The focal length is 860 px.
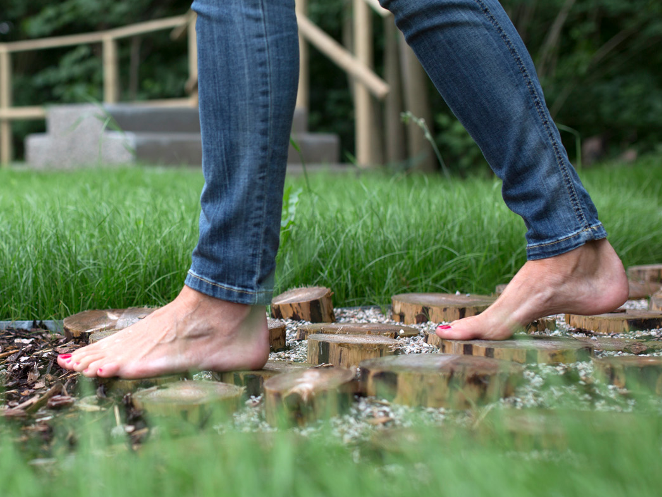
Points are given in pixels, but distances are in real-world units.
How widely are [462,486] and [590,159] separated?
6115mm

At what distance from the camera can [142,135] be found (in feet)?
16.5

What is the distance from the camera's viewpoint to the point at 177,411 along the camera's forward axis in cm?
99

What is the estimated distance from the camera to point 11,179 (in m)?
3.26

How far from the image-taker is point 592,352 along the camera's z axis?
1236 millimetres

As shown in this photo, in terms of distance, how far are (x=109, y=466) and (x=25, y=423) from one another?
336mm

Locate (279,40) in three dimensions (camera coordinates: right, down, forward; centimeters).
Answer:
(-7, -28, 118)

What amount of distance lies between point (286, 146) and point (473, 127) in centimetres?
34

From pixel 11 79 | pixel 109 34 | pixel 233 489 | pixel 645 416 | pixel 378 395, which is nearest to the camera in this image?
pixel 233 489

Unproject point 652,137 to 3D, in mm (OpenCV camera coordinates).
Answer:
(2522, -874, 7223)

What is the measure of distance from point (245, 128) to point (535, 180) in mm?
474

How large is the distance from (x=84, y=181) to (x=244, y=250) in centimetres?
195

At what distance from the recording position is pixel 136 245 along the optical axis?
1.77 meters

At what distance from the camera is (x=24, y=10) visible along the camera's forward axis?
927 centimetres

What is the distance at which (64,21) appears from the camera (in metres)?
8.07

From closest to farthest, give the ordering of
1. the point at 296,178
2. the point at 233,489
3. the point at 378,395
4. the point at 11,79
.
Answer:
the point at 233,489
the point at 378,395
the point at 296,178
the point at 11,79

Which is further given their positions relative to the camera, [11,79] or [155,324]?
[11,79]

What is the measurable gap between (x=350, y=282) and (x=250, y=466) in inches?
45.7

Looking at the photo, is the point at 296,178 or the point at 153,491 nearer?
the point at 153,491

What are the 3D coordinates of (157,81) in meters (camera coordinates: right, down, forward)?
(-1.66, -1.60, 8.12)

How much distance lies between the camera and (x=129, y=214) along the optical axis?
201cm

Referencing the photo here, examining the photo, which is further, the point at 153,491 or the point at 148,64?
the point at 148,64

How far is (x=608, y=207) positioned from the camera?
250 cm
